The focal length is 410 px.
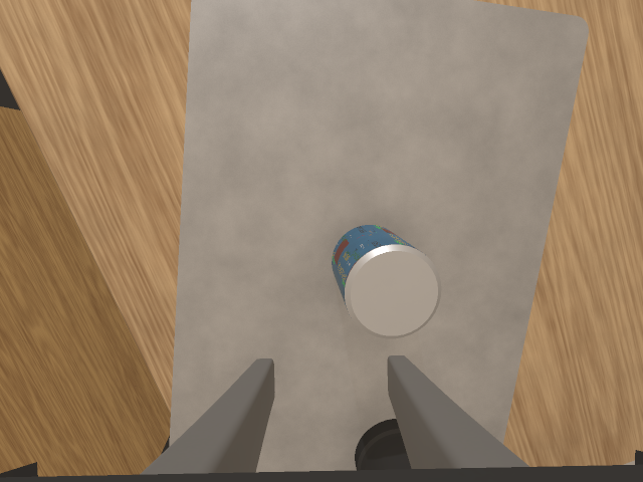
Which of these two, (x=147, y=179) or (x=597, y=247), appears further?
(x=597, y=247)

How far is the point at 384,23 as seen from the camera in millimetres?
373

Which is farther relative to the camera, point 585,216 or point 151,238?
point 585,216

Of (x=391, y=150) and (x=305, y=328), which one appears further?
(x=305, y=328)

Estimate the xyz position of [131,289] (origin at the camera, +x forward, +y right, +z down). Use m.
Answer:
(0.402, -0.186, 0.048)

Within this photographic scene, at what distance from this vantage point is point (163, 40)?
14.30 inches

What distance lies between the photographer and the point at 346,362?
1.414 feet

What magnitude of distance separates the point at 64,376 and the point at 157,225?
455 millimetres

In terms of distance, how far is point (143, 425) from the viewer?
0.840m

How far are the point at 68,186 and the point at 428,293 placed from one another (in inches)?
13.18

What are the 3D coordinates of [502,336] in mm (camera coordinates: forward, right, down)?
(438, 194, 102)

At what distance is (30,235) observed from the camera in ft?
2.355

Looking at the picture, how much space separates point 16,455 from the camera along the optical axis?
539mm

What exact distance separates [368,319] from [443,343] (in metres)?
0.167

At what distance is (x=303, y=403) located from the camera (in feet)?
1.431

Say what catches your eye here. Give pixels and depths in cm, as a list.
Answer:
- can [385,282]: 30.2 cm

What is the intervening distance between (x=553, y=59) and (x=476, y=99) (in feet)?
0.265

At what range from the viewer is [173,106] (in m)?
0.374
